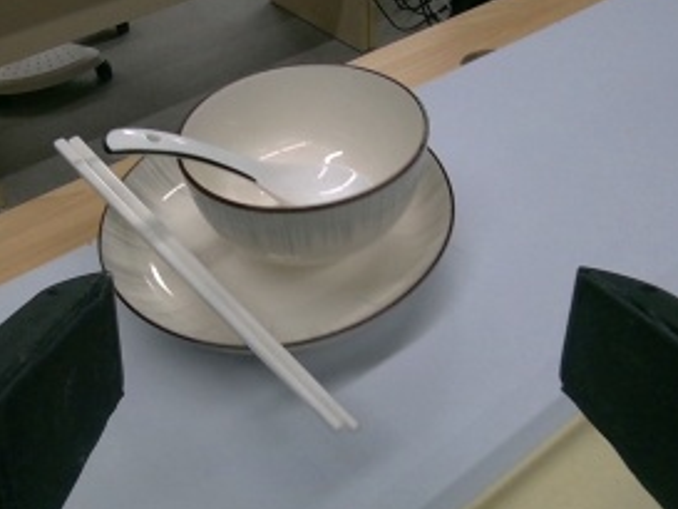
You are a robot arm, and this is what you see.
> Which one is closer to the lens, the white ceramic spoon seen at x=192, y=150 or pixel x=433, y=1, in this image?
The white ceramic spoon seen at x=192, y=150
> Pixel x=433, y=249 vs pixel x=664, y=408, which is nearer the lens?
Pixel x=664, y=408
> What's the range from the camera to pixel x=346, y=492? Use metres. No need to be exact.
0.20m
